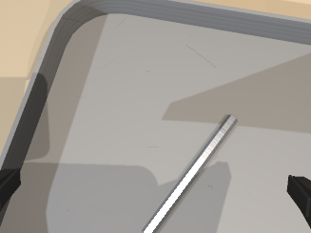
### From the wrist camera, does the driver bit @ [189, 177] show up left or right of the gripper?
Right.

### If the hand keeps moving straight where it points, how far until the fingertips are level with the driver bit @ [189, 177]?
0.03 meters.

